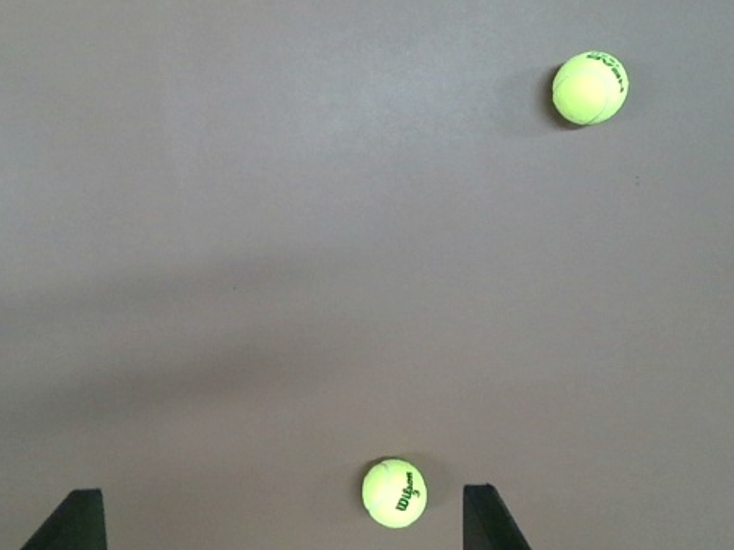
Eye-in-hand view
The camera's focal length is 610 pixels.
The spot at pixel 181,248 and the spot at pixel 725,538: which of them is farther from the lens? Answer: The spot at pixel 725,538
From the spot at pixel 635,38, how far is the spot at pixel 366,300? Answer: 37.5 centimeters
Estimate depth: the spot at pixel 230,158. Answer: 60.7 centimeters
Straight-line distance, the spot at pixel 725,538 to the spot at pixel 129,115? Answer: 81.7 centimeters
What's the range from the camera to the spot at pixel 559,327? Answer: 67.1 centimeters
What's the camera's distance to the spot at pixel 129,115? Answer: 59.1 centimeters
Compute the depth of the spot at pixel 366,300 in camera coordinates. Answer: 64.7 centimeters
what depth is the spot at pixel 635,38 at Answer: 62.1 centimeters
